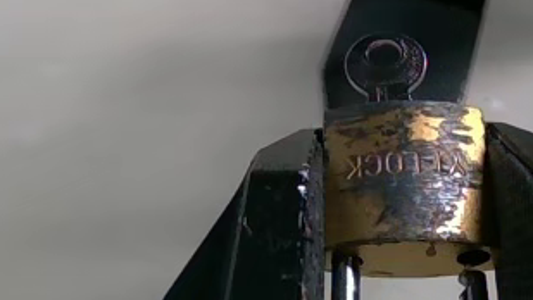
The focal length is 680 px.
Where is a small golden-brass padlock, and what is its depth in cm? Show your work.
Pixel: (402, 180)
Edge pixels: (407, 102), (407, 276)
Apparent size = 276 - 102 = 174 px
Real size ~ 2.5 cm
Distance from the camera = focal length * real size / apparent size = 680 * 2.5 / 174 = 9.8 cm
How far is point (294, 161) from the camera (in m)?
0.084
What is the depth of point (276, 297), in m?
0.062
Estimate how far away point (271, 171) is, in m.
0.080
